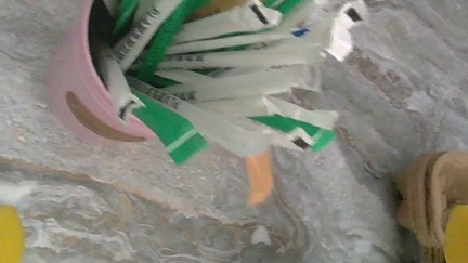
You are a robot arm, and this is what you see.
(1) How deep is the brown cup carrier at (432,171) relative to the fingertips, in the gripper's pointing direction?
A. 2.8 cm
B. 6.0 cm
C. 13.1 cm
D. 28.4 cm
Solution: D.
(2) gripper has to go right for the brown cup carrier at (432,171)?
A. No
B. Yes
Solution: B.
